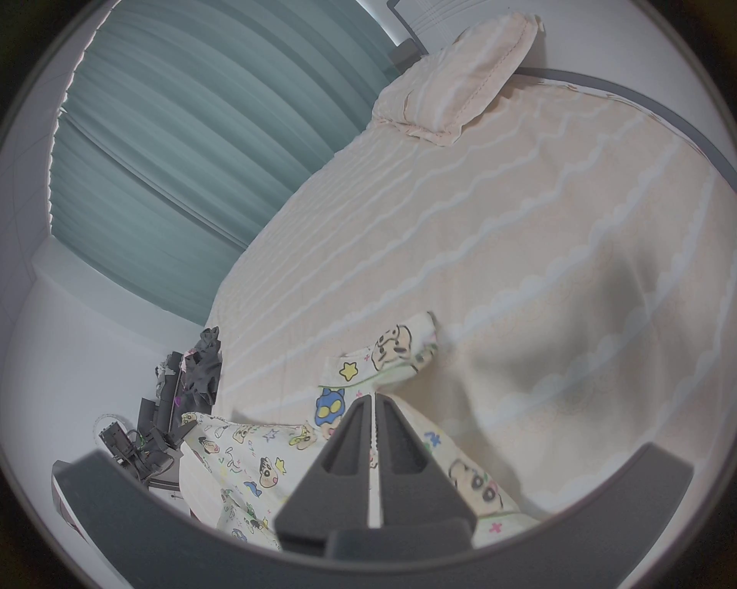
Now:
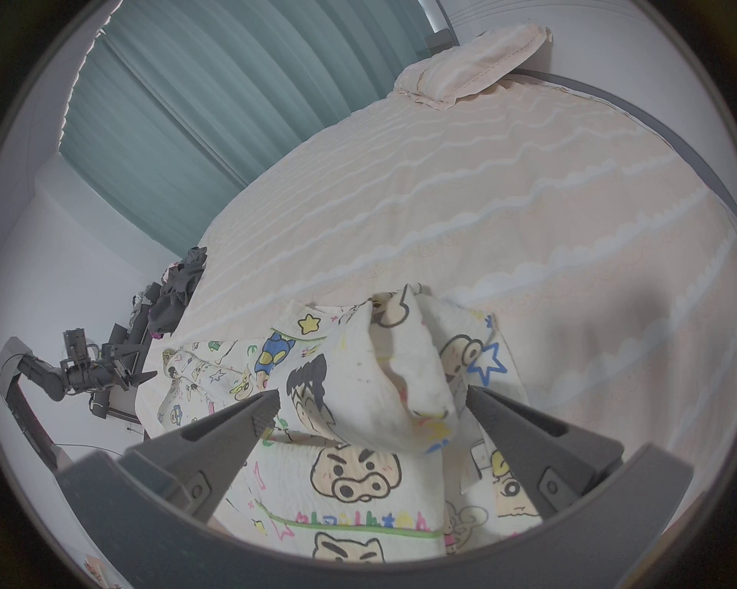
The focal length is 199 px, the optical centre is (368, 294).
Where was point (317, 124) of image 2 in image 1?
[303, 171]
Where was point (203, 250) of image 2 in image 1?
[215, 331]
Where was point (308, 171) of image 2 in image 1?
[307, 244]
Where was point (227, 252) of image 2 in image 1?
[241, 349]
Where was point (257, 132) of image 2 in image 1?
[244, 191]
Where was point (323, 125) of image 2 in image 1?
[309, 171]
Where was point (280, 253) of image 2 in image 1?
[305, 387]
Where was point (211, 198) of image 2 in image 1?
[213, 263]
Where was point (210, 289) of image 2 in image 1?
[233, 397]
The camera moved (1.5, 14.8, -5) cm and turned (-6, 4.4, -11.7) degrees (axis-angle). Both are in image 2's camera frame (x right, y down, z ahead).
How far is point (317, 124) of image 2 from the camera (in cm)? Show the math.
In image 1: (303, 171)
Lens distortion: too large to triangulate
Depth ~ 106.1 cm
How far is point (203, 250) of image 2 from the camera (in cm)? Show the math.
In image 1: (215, 331)
Lens distortion: too large to triangulate
Depth ~ 74.8 cm
